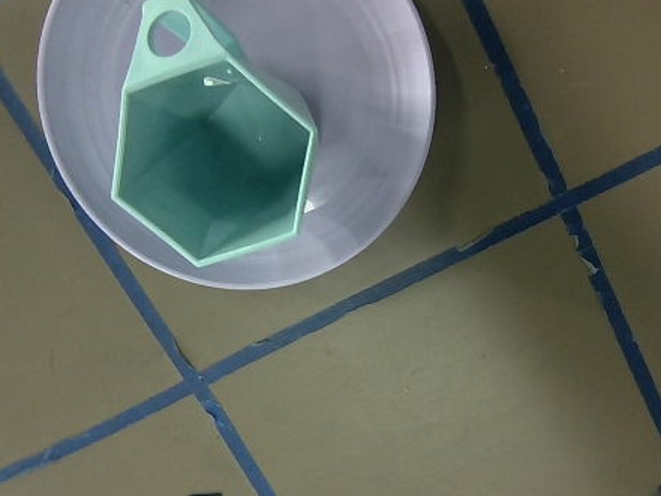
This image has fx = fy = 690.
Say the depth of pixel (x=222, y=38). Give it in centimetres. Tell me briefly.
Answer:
Approximately 28.2cm.
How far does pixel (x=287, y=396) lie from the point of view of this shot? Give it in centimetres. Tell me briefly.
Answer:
42.6cm or so.
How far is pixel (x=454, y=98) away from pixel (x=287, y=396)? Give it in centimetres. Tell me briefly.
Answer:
Approximately 20.3cm.
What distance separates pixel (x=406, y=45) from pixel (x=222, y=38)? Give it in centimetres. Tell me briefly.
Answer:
Estimated: 10.7cm.
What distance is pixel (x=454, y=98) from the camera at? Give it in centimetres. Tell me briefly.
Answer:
Close to 37.1cm.
